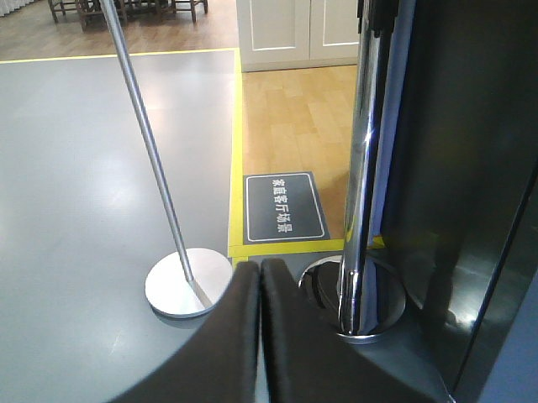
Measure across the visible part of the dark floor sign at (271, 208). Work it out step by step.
Physical size: about 29.5 cm
Edge pixels: (245, 210), (320, 205)
Size in the image = sqrt((320 - 245)^2 + (210 - 205)^2) = 75 px
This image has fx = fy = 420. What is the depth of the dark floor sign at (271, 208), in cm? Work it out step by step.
Distance from the camera = focal length * physical size / size in the image = 420 * 29.5 / 75 = 165.2 cm
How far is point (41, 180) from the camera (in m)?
1.91
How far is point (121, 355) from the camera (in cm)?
112.9
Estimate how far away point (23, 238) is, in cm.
158.2
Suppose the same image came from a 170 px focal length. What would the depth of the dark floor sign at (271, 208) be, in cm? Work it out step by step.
Distance from the camera = focal length * physical size / size in the image = 170 * 29.5 / 75 = 66.9 cm
